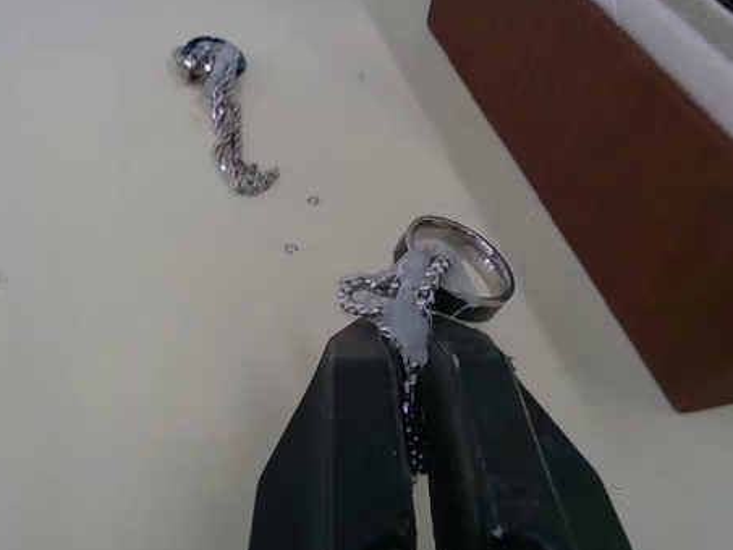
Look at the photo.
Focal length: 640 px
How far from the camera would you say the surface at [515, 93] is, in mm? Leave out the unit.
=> 190
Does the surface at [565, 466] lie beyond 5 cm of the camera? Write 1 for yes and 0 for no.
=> 1
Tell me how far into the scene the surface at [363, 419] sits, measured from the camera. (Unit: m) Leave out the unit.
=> 0.068
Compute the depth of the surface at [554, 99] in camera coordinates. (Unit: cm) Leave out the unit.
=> 17.2
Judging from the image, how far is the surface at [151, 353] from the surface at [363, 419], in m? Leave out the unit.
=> 0.082
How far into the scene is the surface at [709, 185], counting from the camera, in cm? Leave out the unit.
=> 12.5
